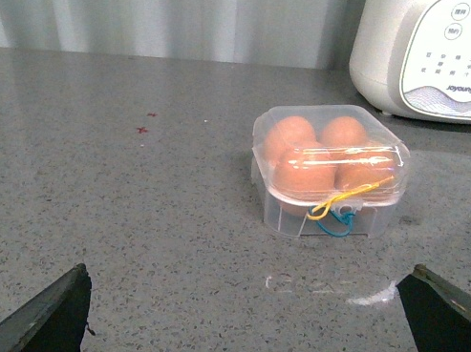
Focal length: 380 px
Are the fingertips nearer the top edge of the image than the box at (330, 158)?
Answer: no
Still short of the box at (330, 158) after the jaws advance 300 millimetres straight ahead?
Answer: no
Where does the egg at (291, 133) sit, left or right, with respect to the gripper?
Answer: right
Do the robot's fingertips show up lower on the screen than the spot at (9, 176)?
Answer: yes
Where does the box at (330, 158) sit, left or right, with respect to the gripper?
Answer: right
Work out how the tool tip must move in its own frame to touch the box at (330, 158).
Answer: 70 millimetres to the right, 34 millimetres down and 155 millimetres forward
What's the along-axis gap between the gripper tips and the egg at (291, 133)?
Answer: around 197 millimetres
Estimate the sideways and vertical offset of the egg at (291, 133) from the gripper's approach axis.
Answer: 52 millimetres to the right and 32 millimetres down
